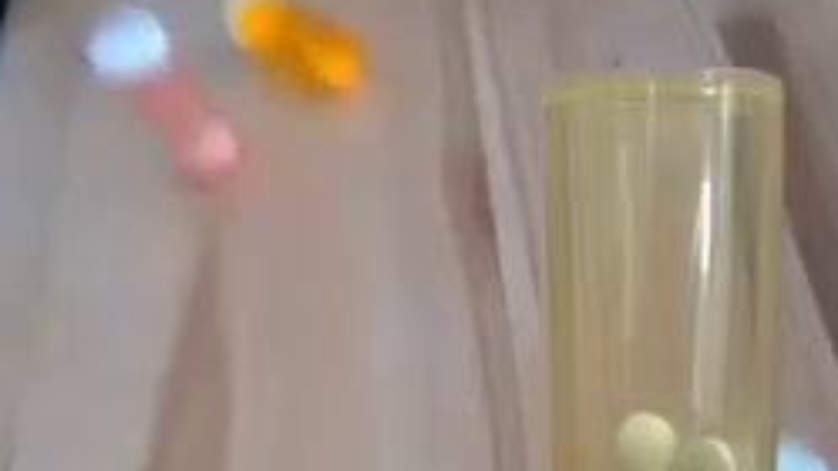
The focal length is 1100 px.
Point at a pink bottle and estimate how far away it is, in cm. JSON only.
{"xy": [139, 68], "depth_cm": 36.7}
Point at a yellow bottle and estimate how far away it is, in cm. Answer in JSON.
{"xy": [311, 52], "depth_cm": 42.0}
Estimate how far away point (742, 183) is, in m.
0.100
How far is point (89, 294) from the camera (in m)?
0.397
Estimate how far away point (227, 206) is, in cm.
40.2
